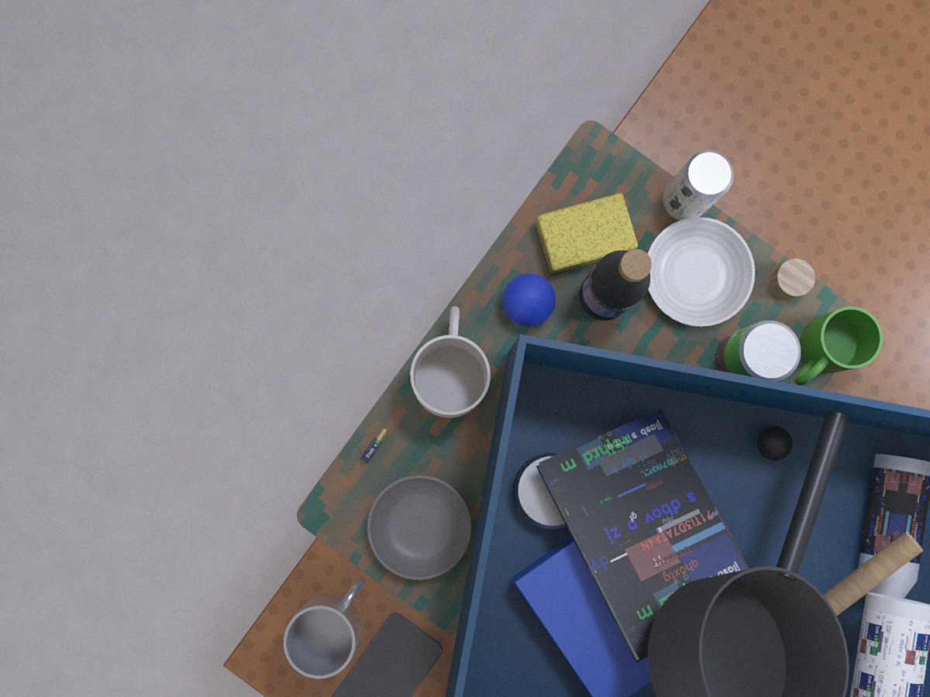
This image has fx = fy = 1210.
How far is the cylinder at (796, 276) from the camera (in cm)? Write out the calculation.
Actual size: about 5.1 cm
Edge pixels: (770, 290), (812, 269)
Apparent size = sqrt((812 - 770)^2 + (290 - 269)^2) = 47 px
Depth = focal length * actual size / apparent size = 1210 * 5.1 / 47 = 131.3 cm
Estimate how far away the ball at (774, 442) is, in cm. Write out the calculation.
Actual size: about 3.9 cm
Edge pixels: (762, 455), (787, 430)
Apparent size = sqrt((787 - 762)^2 + (455 - 430)^2) = 35 px
Depth = focal length * actual size / apparent size = 1210 * 3.9 / 35 = 134.8 cm
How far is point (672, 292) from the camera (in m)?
1.41
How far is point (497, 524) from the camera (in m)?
1.38
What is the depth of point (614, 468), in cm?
131.9
